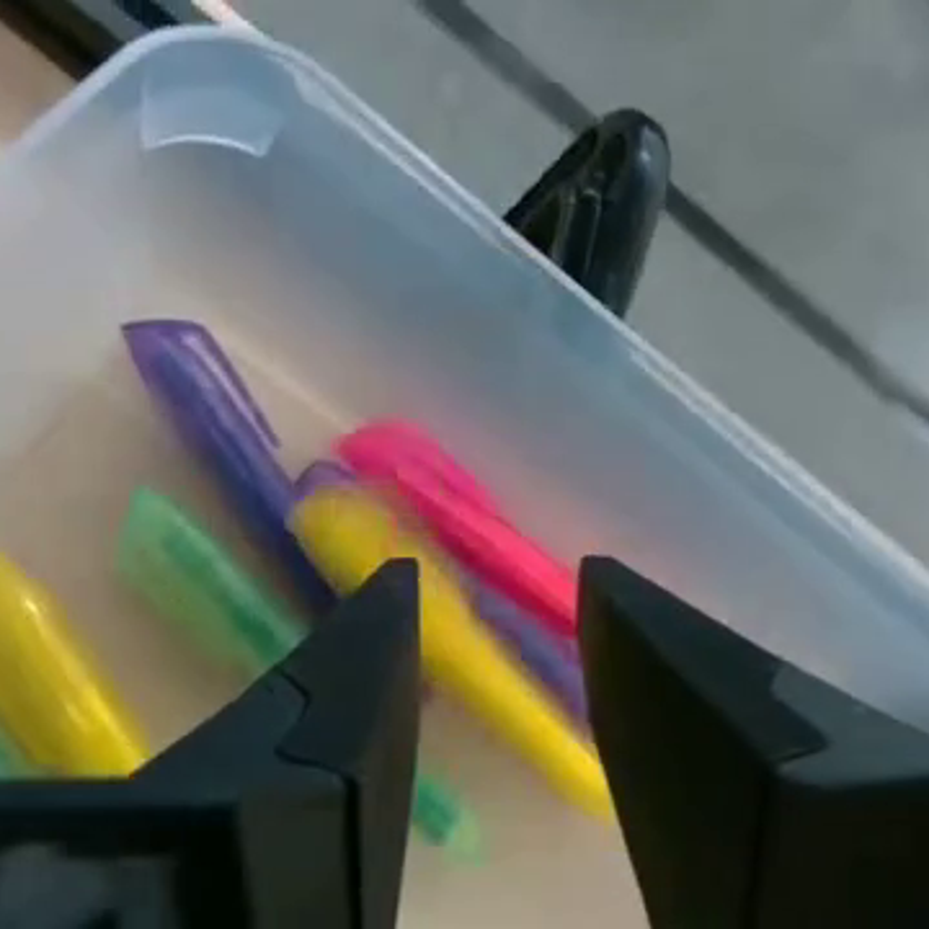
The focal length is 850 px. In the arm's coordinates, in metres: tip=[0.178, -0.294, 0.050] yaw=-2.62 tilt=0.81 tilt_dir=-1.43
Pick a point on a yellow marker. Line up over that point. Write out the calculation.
Yellow marker: pixel (39, 682)
Going straight down, the gripper lands at: (384, 657)
Error right in the picture ≈ -0.057 m
Error up in the picture ≈ -0.007 m
Picture right, in the arm's axes = (cos(yaw), sin(yaw)) = (cos(-2.62), sin(-2.62)) = (-0.867, -0.498)
Picture up, in the arm's axes = (-sin(yaw), cos(yaw)) = (0.498, -0.867)
Move = error right × picture right + error up × picture up = -0.057 × (-0.867, -0.498) + (-0.007) × (0.498, -0.867) = (0.046, 0.034) m
Target = tip + move = (0.178, -0.294) + (0.046, 0.034) = (0.224, -0.260) m
Length of the move = √(0.046² + 0.034²) = 0.057 m
Lined up before the move (within 0.02 m)? 0.057 ≥ 0.02, so no
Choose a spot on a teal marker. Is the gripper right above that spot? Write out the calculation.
Teal marker: pixel (176, 569)
Going straight down, the gripper lands at: (384, 657)
Error right in the picture ≈ -0.039 m
Error up in the picture ≈ 0.013 m
Picture right, in the arm's axes = (cos(yaw), sin(yaw)) = (cos(-2.62), sin(-2.62)) = (-0.867, -0.498)
Picture up, in the arm's axes = (-sin(yaw), cos(yaw)) = (0.498, -0.867)
Move = error right × picture right + error up × picture up = -0.039 × (-0.867, -0.498) + 0.013 × (0.498, -0.867) = (0.040, 0.008) m
Target = tip + move = (0.178, -0.294) + (0.040, 0.008) = (0.218, -0.286) m
Length of the move = √(0.040² + 0.008²) = 0.041 m
Lined up (within 0.02 m)? 0.041 ≥ 0.02, so no
